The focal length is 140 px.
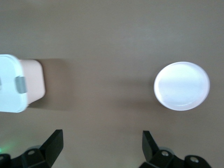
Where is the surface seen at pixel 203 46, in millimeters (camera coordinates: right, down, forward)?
(318, -132, 470)

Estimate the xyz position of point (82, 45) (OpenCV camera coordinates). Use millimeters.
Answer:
(-134, -171, 588)

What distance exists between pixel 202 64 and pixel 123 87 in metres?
0.303

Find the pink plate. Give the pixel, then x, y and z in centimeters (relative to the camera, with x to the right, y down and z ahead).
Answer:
(182,85), at (26.0, 0.4, 50.9)

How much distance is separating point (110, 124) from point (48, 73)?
0.390 m

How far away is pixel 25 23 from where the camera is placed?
644mm

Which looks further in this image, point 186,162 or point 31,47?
point 31,47

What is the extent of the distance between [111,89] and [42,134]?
492 millimetres

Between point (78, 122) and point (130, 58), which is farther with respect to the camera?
point (78, 122)

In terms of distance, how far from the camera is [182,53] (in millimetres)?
493

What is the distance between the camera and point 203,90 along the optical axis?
48.9cm

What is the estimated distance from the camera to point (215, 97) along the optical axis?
0.489 m

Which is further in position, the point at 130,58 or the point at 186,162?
the point at 130,58

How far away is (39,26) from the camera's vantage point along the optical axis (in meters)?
0.626

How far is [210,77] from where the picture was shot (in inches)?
18.97

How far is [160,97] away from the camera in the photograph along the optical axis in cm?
53.4

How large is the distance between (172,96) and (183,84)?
0.063 metres

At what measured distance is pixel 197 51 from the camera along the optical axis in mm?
477
